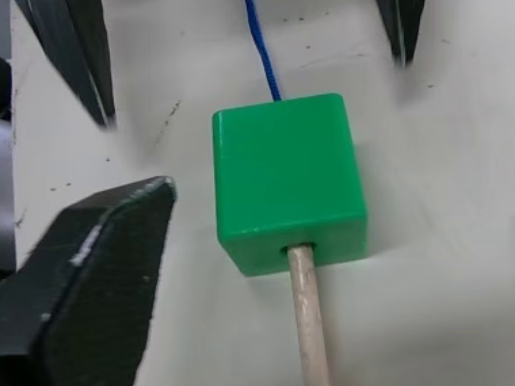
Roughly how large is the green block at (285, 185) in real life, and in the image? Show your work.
Real size ≈ 2.8 cm
Opposite edges: (216, 196), (358, 174)
Size in the image = √((358 − 216)² + (196 − 174)²) = 144 px
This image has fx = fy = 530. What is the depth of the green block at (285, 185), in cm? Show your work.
Distance from the camera = focal length × real size / size in the image = 530 × 2.8 / 144 = 10.3 cm
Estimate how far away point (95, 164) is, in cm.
14.2
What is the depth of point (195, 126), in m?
0.144
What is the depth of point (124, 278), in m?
0.075
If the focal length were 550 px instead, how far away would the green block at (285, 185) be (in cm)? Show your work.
Distance from the camera = focal length × real size / size in the image = 550 × 2.8 / 144 = 10.7 cm
